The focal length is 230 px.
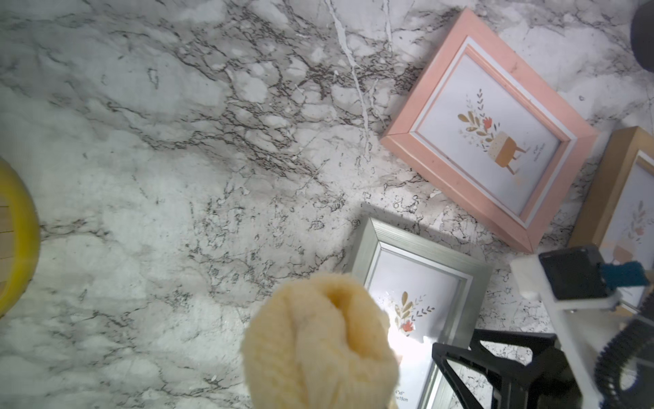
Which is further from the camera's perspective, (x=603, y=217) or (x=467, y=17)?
(x=603, y=217)

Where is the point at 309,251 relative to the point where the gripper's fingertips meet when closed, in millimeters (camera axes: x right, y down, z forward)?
(-22, -10, 127)

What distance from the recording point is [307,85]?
21.2 centimetres

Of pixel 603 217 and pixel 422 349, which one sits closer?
pixel 422 349

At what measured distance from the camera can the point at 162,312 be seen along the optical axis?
0.205 meters

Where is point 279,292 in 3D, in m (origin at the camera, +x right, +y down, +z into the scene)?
(-0.019, 0.028, 0.080)

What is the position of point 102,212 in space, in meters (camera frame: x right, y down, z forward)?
(-0.195, 0.004, 0.193)

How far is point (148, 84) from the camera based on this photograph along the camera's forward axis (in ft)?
0.635

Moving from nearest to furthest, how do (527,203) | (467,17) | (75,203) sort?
(75,203) → (467,17) → (527,203)

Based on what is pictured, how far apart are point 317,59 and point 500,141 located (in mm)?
207

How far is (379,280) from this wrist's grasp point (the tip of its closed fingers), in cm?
14.0

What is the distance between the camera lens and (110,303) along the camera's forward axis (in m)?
0.199

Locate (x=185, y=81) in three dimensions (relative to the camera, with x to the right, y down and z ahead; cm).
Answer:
(-12.7, -10.2, 19.8)

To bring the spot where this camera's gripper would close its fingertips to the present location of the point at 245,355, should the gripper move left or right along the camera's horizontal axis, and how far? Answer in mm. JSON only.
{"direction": "left", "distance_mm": 30}

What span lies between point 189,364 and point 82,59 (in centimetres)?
25.9

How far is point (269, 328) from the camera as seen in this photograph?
0.243ft

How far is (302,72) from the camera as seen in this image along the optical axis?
8.31 inches

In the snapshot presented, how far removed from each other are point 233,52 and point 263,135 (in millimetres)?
72

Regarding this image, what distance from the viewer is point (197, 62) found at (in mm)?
198

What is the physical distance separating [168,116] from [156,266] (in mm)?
123

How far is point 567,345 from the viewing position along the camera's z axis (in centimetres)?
14.2

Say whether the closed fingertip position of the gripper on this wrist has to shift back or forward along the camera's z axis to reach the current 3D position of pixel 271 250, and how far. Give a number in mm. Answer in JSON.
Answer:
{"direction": "forward", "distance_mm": 121}

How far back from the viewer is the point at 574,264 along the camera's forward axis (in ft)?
0.482

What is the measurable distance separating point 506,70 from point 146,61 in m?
0.337

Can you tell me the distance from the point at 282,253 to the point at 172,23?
0.209 metres

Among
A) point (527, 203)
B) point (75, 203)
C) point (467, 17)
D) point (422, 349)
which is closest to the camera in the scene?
point (422, 349)

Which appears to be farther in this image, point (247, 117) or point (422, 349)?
point (247, 117)
